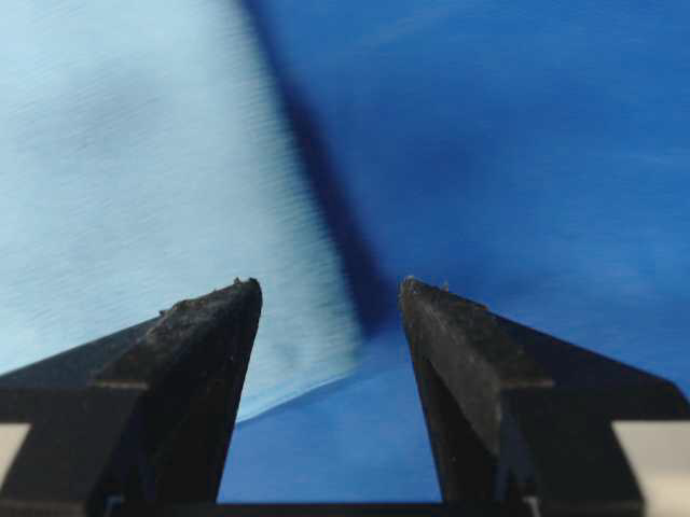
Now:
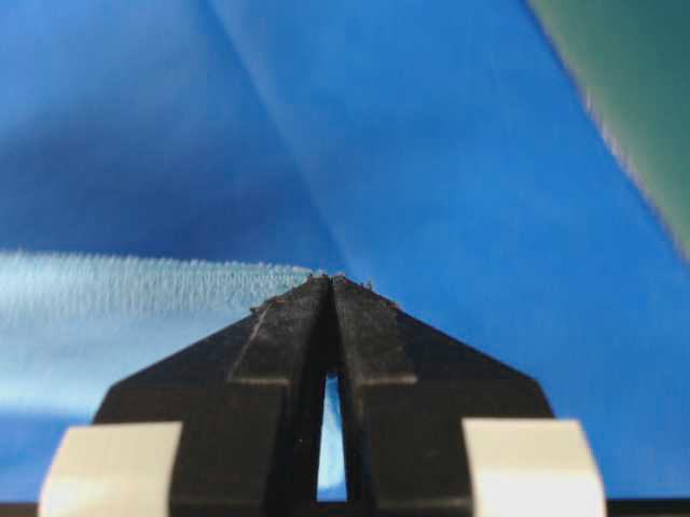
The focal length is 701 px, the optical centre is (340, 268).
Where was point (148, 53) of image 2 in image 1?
out of view
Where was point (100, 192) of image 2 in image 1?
out of view
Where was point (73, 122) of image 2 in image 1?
out of view
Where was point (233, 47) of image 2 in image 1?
out of view
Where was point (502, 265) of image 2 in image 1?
out of view
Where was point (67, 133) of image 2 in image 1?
out of view
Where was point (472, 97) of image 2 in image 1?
out of view
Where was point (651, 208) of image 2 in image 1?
out of view
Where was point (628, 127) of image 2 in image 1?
out of view
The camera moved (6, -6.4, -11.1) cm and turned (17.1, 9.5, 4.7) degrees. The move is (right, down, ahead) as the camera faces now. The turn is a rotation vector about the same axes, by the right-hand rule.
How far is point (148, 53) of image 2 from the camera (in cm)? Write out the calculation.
In image 1: out of view, so can't triangulate
Depth ≈ 37.4 cm
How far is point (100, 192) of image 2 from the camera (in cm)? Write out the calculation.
In image 1: out of view, so can't triangulate
Depth ≈ 35.0 cm
